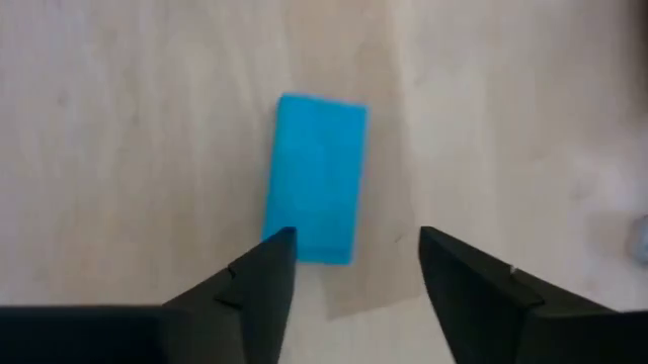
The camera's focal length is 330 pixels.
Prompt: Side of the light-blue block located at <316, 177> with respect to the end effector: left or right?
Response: left

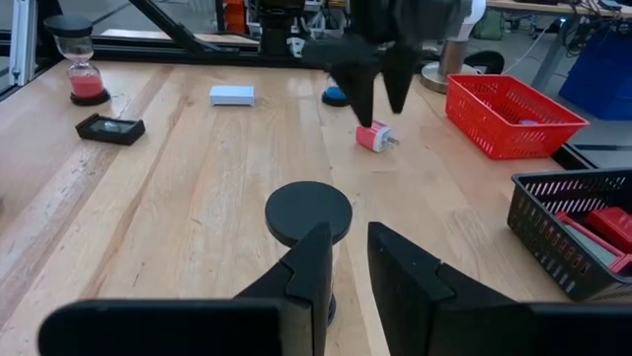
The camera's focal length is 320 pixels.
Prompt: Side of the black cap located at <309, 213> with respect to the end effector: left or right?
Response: left

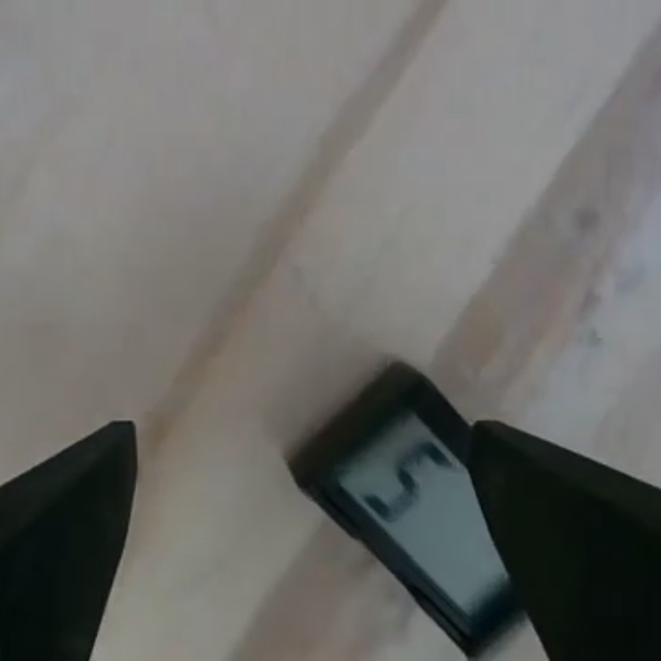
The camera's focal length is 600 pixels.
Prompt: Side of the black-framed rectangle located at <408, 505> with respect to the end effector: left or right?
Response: right

